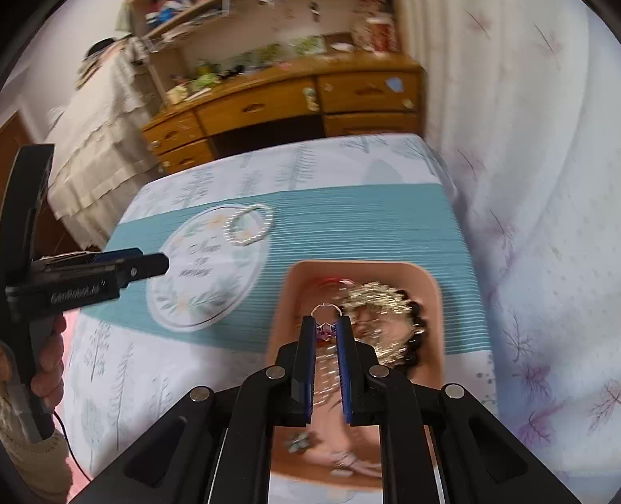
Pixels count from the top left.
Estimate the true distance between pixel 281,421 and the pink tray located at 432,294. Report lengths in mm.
160 millimeters
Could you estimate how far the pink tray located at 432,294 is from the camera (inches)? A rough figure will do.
7 inches
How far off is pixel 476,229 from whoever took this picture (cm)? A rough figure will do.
42 centimeters
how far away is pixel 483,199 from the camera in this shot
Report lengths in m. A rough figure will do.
0.37 meters
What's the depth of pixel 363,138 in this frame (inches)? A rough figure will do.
16 inches
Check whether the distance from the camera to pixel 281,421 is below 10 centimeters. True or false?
true
